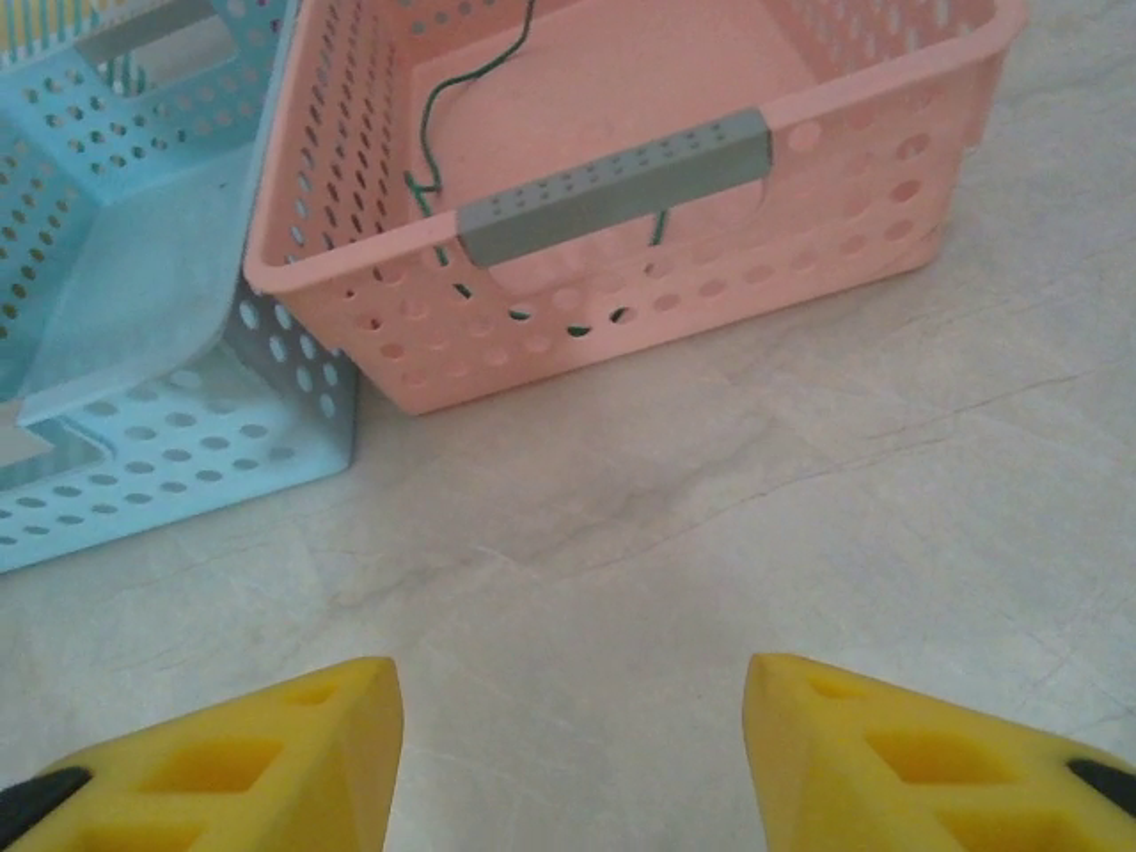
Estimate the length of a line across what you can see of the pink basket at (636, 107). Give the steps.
Actual size: about 20.7 cm
Opposite edges: (258, 205), (946, 205)
Size in the image = 946 - 258 = 688 px
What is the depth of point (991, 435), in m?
0.191
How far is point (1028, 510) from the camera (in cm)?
17.8
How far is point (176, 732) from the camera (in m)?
0.070
